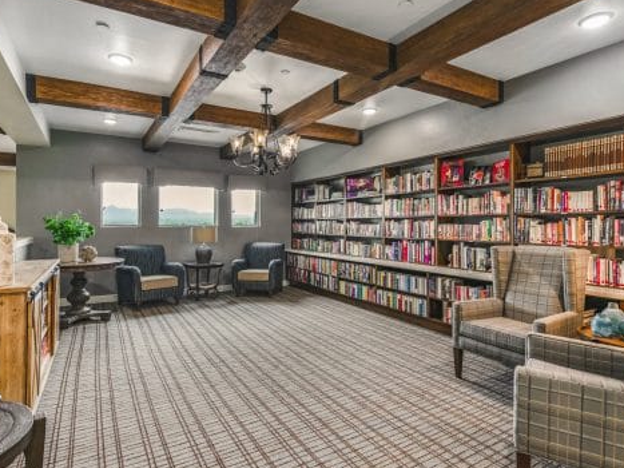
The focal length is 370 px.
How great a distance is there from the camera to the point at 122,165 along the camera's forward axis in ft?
19.3

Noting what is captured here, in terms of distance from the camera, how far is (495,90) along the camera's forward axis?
3.69 m

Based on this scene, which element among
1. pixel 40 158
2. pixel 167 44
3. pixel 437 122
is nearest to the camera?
pixel 167 44

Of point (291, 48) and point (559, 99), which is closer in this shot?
point (291, 48)

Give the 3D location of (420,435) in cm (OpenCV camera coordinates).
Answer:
(62, 115, 222)

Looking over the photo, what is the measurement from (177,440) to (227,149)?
5.04 m

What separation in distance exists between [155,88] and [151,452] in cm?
342

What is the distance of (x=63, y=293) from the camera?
552 cm

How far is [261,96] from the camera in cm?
417

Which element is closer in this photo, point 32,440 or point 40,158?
point 32,440

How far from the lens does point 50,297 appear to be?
10.8 feet

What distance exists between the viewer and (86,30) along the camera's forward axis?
2.64 meters

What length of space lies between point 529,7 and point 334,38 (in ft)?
3.95

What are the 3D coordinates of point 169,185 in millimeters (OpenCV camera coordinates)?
(-2436, -841, 6279)

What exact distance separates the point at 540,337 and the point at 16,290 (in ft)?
9.76

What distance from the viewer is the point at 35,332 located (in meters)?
2.38

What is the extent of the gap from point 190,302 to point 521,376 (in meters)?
4.92

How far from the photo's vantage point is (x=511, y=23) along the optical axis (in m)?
2.26

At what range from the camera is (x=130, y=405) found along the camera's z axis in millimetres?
2524

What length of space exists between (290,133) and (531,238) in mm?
3033

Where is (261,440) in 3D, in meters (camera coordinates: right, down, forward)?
(-0.29, 1.16, 2.15)

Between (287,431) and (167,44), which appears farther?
(167,44)

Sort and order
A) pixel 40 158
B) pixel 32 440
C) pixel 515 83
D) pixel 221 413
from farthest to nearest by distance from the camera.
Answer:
pixel 40 158, pixel 515 83, pixel 221 413, pixel 32 440
